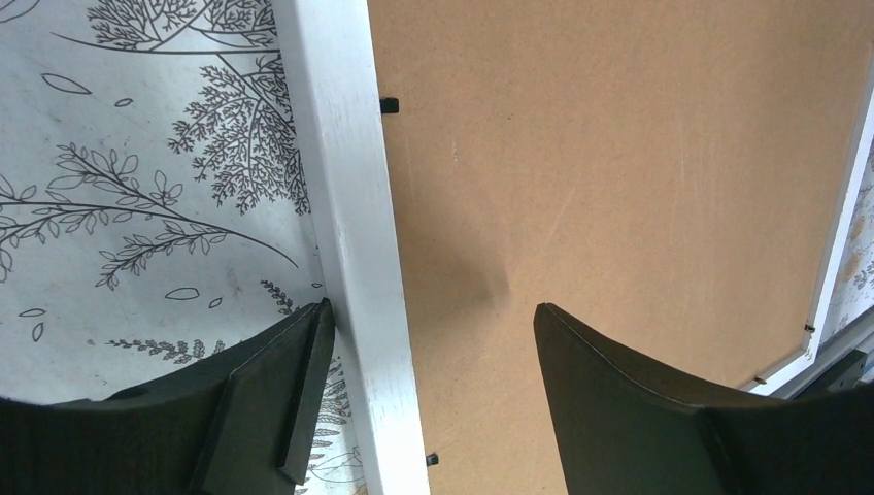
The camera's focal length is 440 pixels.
Which side of the fingers is the brown backing board at 617,133 on, and how far over? A rough figure will do.
Answer: 7 cm right.
how far do the fingers have to go forward to get to the brown backing board at 617,133
A rough figure will do.
Answer: 7 cm.
